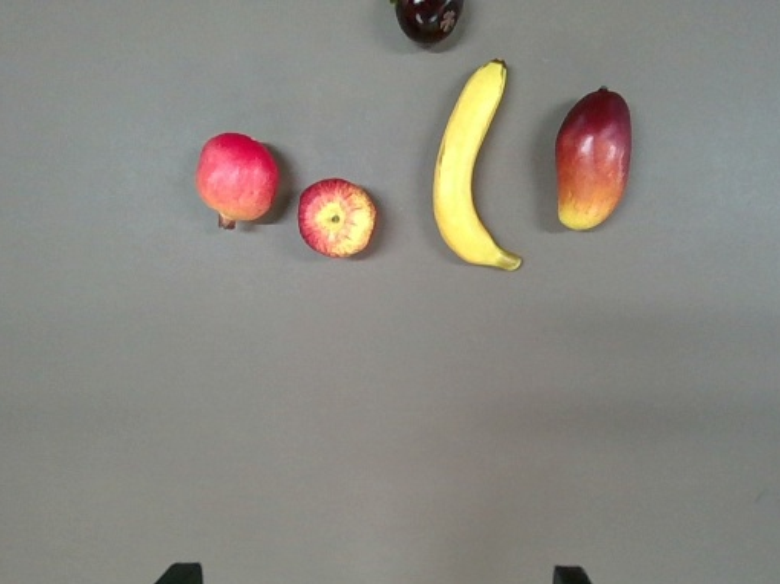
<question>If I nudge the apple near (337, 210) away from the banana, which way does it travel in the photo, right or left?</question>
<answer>Left</answer>
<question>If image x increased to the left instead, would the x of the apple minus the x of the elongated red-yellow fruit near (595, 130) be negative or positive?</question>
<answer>Positive</answer>
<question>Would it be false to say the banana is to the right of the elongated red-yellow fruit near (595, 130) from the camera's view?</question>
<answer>Yes</answer>
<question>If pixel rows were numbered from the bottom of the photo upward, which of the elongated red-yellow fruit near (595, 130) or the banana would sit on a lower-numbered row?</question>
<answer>The banana</answer>
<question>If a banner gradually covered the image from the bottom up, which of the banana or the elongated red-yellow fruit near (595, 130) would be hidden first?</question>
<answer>The banana</answer>
